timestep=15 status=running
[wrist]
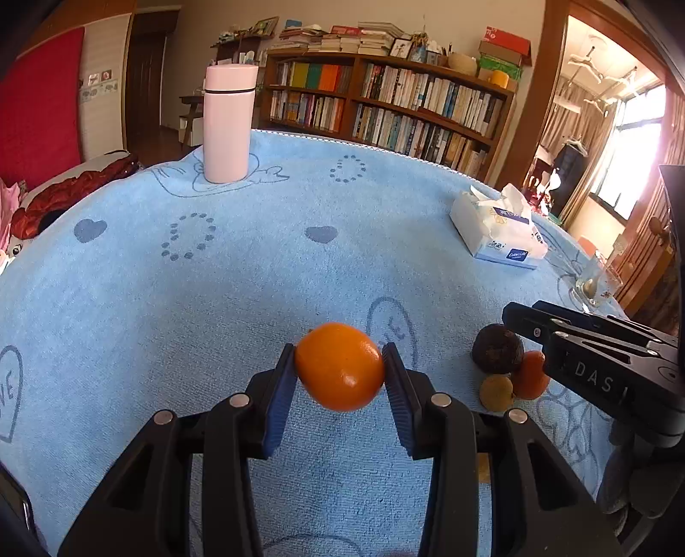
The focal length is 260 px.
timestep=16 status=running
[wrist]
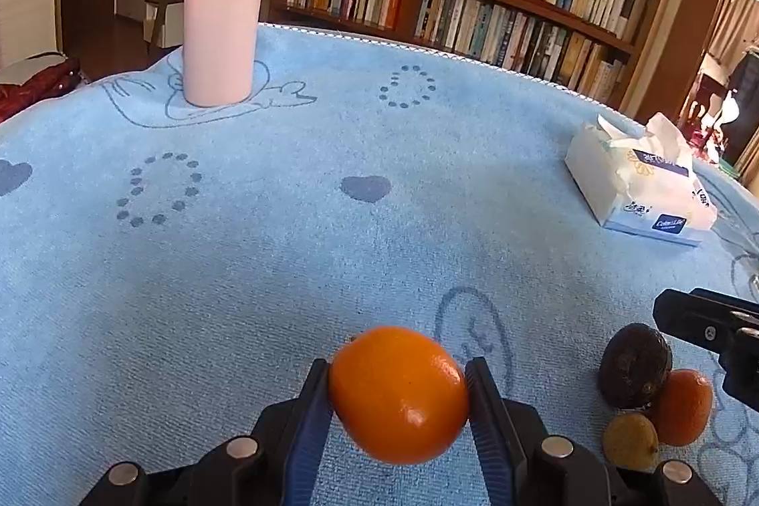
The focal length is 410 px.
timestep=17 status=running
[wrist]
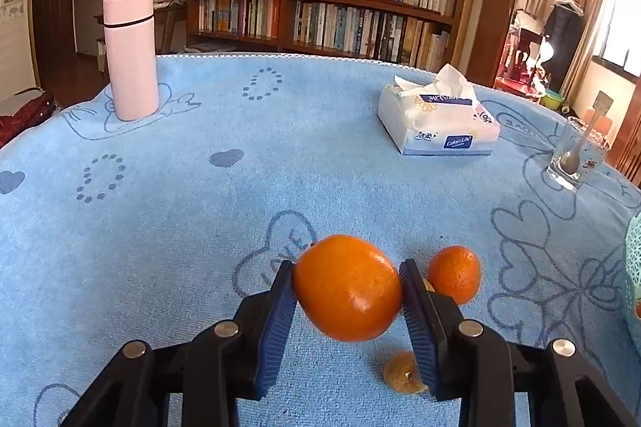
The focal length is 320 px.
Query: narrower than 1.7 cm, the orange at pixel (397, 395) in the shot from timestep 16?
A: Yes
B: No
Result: B
